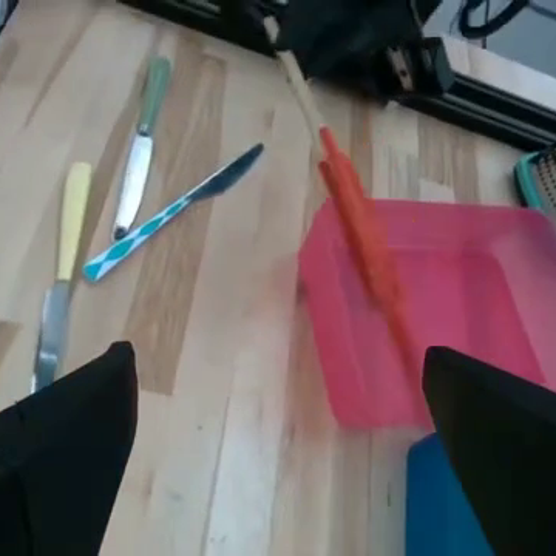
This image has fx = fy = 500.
**Question:** I need the approach-axis distance from the fingertips to the blade at (141, 149).
[A] 20.3 cm
[B] 38.4 cm
[C] 5.7 cm
[D] 10.8 cm
**Answer:** [B]

**Question:** What lateral offset do the fingertips have to make up to be aligned with the blue-and-white checked-handled utensil at (233, 170)?
[A] left by 2.1 cm
[B] right by 2.1 cm
**Answer:** [A]

**Question:** Is the blade at (141, 149) on the gripper's right or left side?
[A] left
[B] right
**Answer:** [A]

**Question:** How far does the arm still need to advance before the fingertips are even with the blue-and-white checked-handled utensil at (233, 170)?
[A] 40.0 cm
[B] 58.4 cm
**Answer:** [A]

